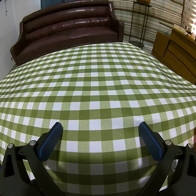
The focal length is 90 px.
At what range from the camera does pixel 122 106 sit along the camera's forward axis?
169mm

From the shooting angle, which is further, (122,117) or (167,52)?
(167,52)

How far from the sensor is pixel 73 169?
0.105m

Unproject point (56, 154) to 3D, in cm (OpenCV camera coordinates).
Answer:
(-5.8, 7.9, 10.3)

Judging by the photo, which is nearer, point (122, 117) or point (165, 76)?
point (122, 117)

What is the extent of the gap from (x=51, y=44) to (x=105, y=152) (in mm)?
1389

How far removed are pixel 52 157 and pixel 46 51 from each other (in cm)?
140.3

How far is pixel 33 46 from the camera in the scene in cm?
102.9

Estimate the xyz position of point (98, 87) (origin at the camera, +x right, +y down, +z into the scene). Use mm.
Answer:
(1, -22, 200)

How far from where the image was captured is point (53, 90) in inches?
7.82

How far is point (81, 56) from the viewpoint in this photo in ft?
0.986

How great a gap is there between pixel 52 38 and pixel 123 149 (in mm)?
1576

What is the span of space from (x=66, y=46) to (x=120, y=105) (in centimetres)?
130.3

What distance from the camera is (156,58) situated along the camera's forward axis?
4.271 ft

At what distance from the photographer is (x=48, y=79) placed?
0.227m

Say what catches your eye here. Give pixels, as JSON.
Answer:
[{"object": "wooden sideboard", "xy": [188, 60]}]

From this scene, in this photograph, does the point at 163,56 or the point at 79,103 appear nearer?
the point at 79,103

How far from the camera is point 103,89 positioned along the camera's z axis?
19.6 cm
